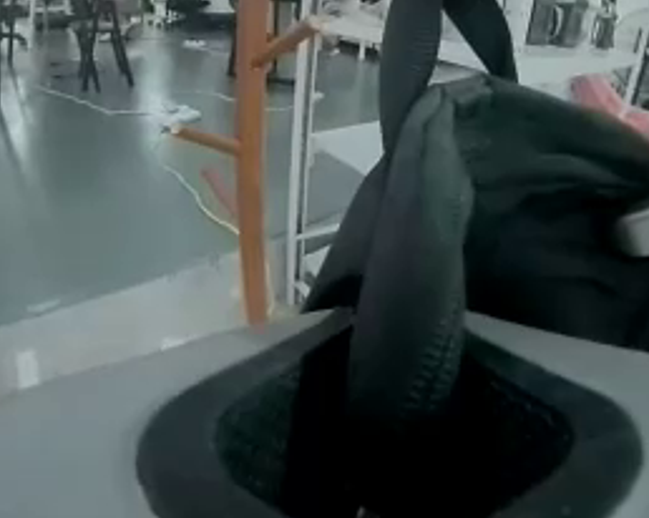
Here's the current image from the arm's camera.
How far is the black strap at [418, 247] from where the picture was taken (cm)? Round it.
Around 10 centimetres.
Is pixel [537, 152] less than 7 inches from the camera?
yes
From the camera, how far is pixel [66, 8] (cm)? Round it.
Around 220 centimetres.
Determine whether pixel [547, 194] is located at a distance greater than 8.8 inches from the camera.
no
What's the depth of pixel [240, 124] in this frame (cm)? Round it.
40 centimetres from the camera.
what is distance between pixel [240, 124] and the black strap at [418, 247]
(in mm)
Roughly 351 millimetres.
